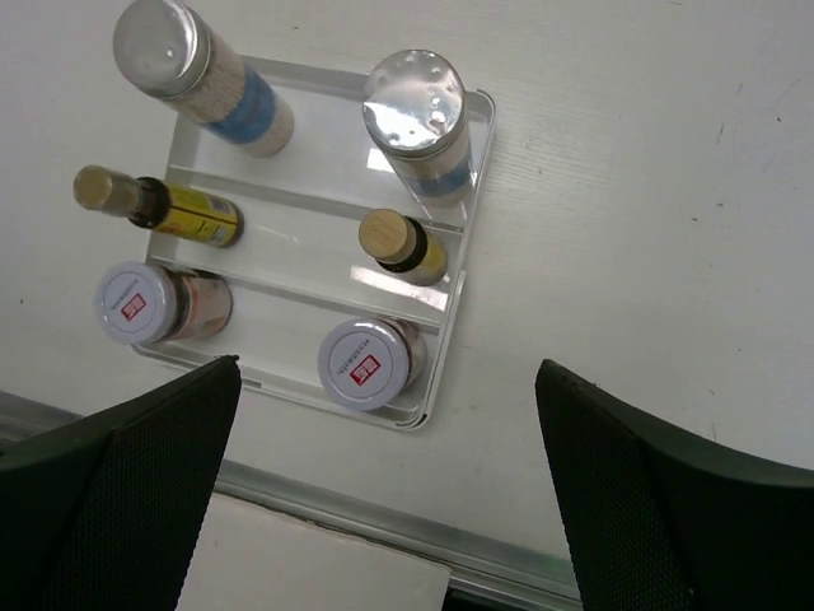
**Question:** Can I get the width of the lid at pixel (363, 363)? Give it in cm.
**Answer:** About 6.2 cm across.

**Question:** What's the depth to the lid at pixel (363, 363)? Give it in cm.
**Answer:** Close to 33.4 cm.

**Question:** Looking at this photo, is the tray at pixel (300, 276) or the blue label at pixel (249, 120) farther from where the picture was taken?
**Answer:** My answer is the tray.

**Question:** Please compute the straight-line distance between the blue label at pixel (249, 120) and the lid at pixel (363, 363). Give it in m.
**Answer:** approx 0.202 m

